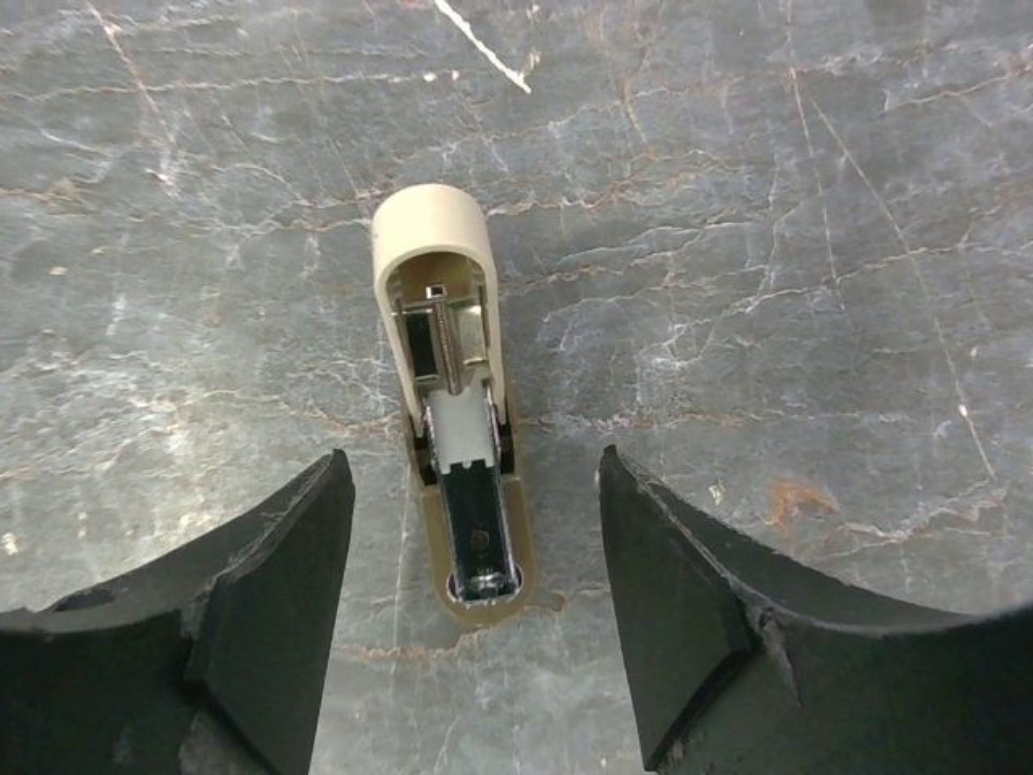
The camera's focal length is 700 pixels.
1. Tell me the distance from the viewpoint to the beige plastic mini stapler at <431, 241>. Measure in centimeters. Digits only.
12.4
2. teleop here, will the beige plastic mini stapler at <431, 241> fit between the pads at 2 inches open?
yes
